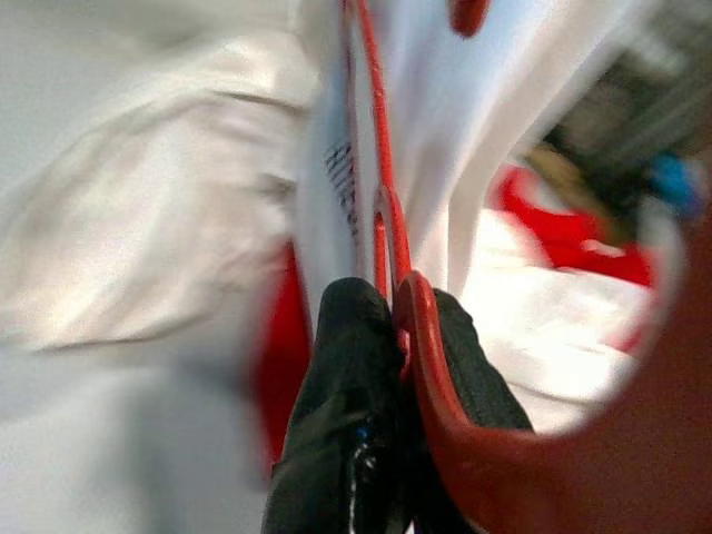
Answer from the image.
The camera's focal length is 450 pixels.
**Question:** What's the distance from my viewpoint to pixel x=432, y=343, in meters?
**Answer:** approximately 0.068 m

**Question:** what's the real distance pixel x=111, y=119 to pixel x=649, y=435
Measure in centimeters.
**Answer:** approximately 22.8 cm

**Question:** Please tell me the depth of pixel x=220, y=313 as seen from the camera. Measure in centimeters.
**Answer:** approximately 21.4 cm

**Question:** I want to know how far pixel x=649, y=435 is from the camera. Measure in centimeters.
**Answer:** approximately 5.1 cm

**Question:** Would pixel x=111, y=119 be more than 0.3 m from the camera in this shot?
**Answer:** no

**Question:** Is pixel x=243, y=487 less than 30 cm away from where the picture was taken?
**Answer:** yes

